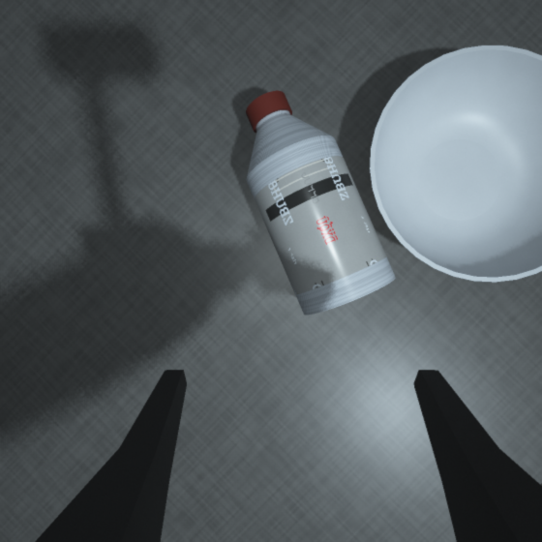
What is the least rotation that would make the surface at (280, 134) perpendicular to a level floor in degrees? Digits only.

54

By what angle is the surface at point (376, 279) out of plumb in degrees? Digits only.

61

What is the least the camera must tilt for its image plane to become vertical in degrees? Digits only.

88

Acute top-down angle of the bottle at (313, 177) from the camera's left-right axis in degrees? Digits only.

67

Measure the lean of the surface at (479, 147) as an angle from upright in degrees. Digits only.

89

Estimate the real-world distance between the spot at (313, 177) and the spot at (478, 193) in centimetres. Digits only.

15

